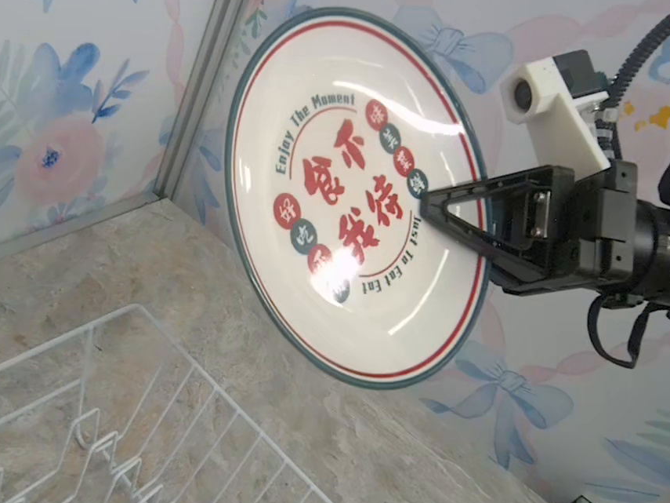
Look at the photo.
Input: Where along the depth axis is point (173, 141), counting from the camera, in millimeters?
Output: Its depth is about 811 millimeters.
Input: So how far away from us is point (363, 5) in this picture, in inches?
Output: About 27.3 inches from the camera.
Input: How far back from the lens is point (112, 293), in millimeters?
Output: Roughly 589 millimeters.
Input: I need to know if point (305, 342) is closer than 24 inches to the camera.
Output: yes
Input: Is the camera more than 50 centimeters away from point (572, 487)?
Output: yes
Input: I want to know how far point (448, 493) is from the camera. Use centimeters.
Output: Roughly 64.6 centimeters.
